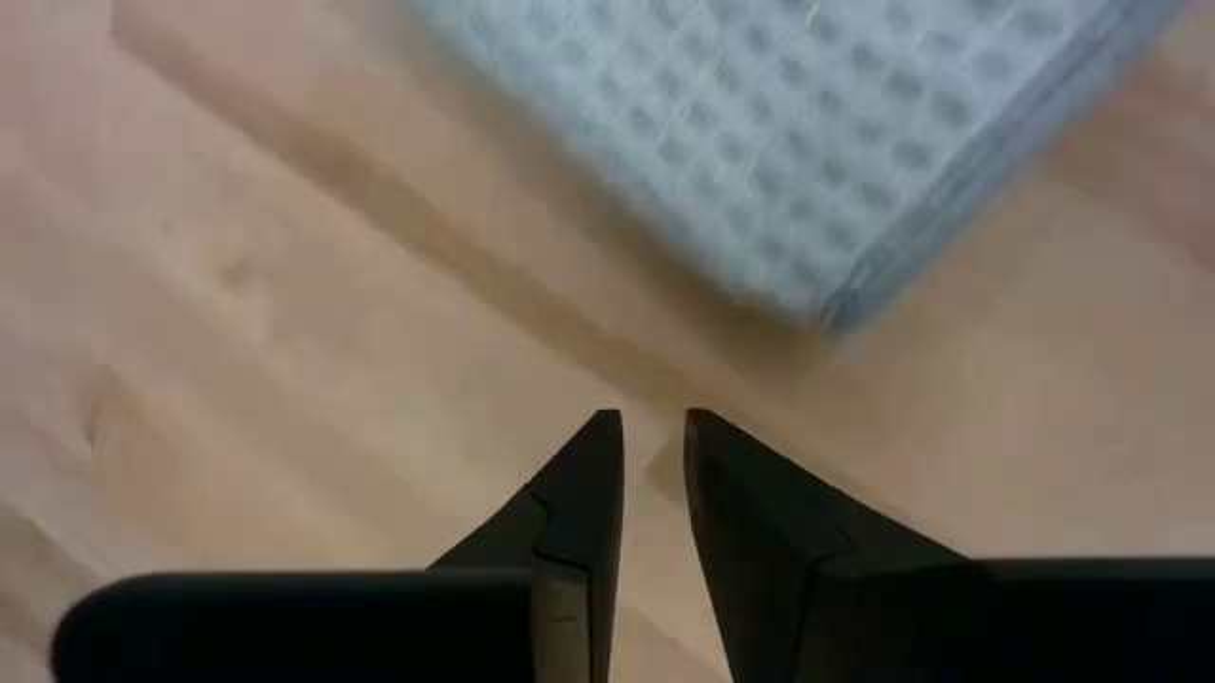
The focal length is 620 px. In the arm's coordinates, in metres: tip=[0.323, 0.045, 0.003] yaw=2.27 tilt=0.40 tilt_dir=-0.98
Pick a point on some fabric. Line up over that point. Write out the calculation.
Fabric: at (807, 129)
Going straight down, the gripper lands at: (680, 421)
Gap right in the picture ≈ 0.018 m
Gap up in the picture ≈ 0.053 m
Picture right, in the arm's axes = (cos(yaw), sin(yaw)) = (cos(2.27), sin(2.27)) = (-0.644, 0.765)
Picture up, in the arm's axes = (-sin(yaw), cos(yaw)) = (-0.765, -0.644)
Move = gap right × picture right + gap up × picture up = 0.018 × (-0.644, 0.765) + 0.053 × (-0.765, -0.644) = (-0.052, -0.020) m
New position = tip + move = (0.323, 0.045) + (-0.052, -0.020) = (0.271, 0.025) m
Length of the move = √((-0.052)² + (-0.020)²) = 0.056 m
Lined up already (within 0.02 m)? 0.056 ≥ 0.02, so no
